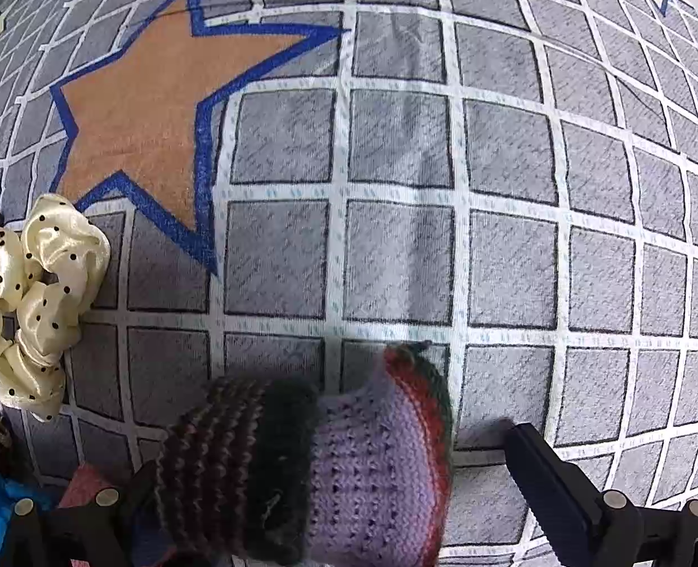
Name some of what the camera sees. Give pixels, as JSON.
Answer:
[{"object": "cream polka-dot scrunchie", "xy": [20, 295]}]

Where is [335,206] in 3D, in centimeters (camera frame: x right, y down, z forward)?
(-0.4, -2.4, 10.5)

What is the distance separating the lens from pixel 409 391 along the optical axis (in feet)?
0.238

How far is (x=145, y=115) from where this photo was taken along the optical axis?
110 mm

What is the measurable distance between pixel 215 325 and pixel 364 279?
50mm

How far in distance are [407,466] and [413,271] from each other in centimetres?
5.9

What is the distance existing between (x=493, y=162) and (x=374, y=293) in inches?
2.34

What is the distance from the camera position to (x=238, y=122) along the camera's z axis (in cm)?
10.8

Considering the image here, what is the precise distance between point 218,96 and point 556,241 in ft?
0.429

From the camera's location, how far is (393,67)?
106mm

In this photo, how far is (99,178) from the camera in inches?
4.34

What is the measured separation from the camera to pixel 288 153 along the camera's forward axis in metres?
0.107

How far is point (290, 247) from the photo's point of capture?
0.347ft

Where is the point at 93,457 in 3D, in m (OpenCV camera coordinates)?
(-0.113, 0.071, 0.106)

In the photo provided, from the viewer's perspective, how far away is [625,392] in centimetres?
9.8
